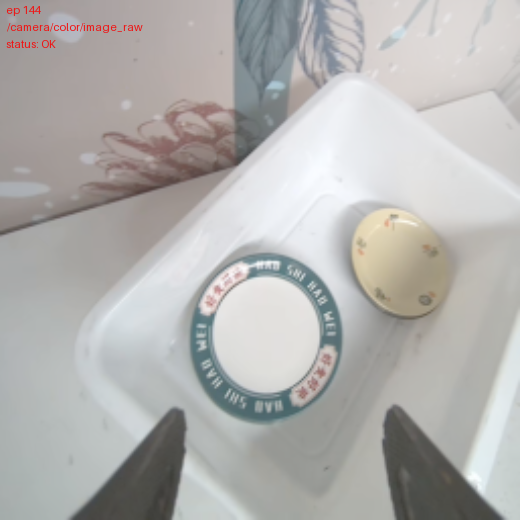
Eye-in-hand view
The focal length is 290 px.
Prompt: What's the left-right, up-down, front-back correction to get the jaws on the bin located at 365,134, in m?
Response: Right by 0.120 meters; up by 0.043 meters; forward by 0.373 meters.

